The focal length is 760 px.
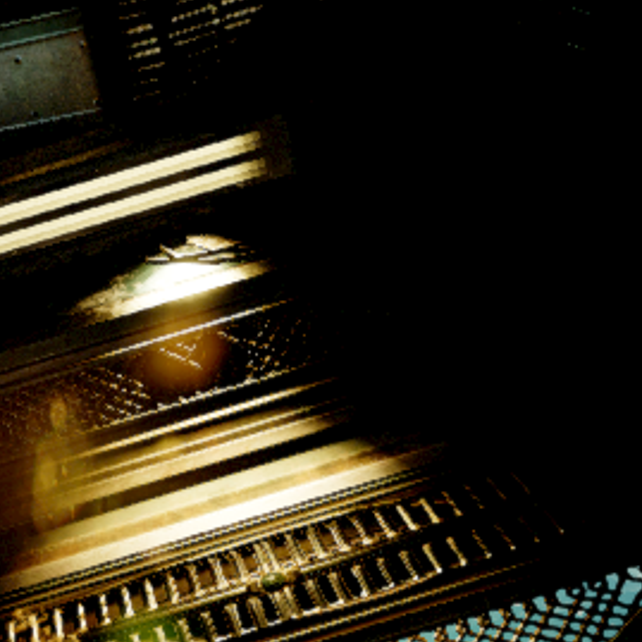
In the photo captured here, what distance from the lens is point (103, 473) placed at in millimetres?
2882

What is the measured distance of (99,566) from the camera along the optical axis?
2462 millimetres

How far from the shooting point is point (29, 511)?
9.03 ft

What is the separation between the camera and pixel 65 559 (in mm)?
2539

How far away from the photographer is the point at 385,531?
2.57 metres

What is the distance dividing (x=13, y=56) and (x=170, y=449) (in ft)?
5.80

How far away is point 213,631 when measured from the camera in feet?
7.35

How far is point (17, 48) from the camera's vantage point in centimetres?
329

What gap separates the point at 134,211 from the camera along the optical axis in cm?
354

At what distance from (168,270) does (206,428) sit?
72 cm

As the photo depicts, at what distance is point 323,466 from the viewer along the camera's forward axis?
2.87 metres

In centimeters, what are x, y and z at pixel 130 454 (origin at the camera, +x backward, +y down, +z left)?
(-292, 53, 76)

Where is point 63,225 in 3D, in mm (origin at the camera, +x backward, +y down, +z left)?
(-3429, -417, 1159)

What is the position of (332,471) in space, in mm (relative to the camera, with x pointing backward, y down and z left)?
(-2849, 566, -39)

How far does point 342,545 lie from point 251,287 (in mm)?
1158
